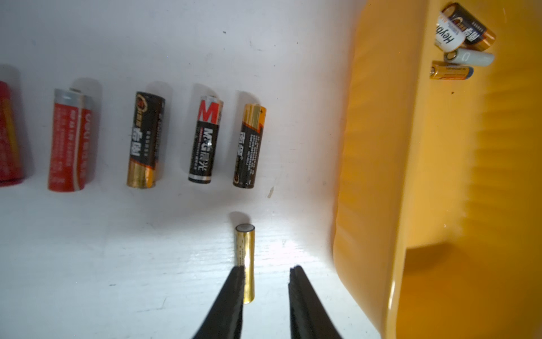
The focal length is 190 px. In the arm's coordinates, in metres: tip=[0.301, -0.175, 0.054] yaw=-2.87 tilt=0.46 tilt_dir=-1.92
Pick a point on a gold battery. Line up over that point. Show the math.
Gold battery: at (245, 258)
Going straight down, the gripper lands at: (255, 244)
Gap right in the picture ≈ -0.007 m
Gap up in the picture ≈ -0.008 m
Picture right, in the arm's axes = (cos(yaw), sin(yaw)) = (cos(-2.87), sin(-2.87)) = (-0.963, -0.268)
Picture up, in the arm's axes = (-sin(yaw), cos(yaw)) = (0.268, -0.963)
Move = gap right × picture right + gap up × picture up = -0.007 × (-0.963, -0.268) + (-0.008) × (0.268, -0.963) = (0.005, 0.010) m
New position = tip + move = (0.301, -0.175) + (0.005, 0.010) = (0.306, -0.165) m
Length of the move = √(0.005² + 0.010²) = 0.011 m
Lined up before the move (within 0.02 m)? 0.011 < 0.02, so yes
